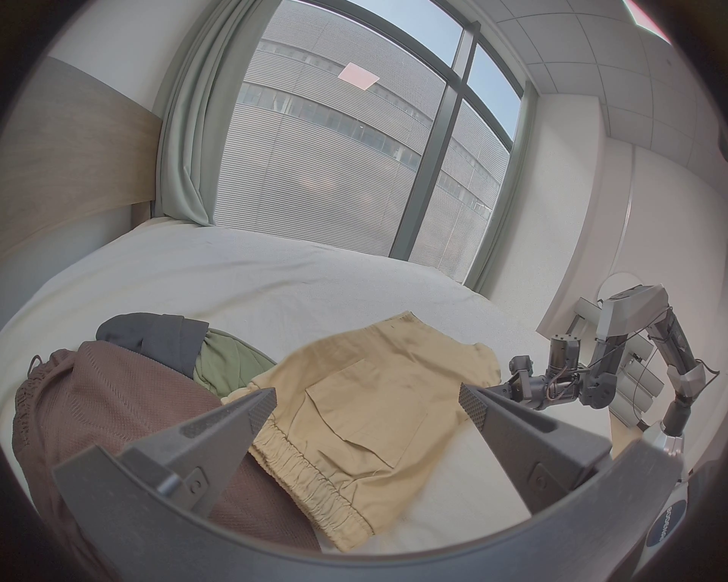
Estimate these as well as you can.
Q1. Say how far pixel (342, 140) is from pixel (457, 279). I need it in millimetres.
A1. The Euclidean distance from pixel (342, 140) to pixel (457, 279) measures 1673 millimetres.

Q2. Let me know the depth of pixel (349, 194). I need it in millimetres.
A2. Relative to the camera, pixel (349, 194) sits at a depth of 1188 millimetres.

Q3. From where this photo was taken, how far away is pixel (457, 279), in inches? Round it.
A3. In this image, the depth of pixel (457, 279) is roughly 77 inches.

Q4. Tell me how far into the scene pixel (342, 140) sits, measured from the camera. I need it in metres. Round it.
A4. Pixel (342, 140) sits 1.00 metres from the camera.

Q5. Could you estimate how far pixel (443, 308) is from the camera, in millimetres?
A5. From the lens, pixel (443, 308) is about 709 millimetres away.

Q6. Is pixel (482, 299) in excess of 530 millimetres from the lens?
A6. Yes.

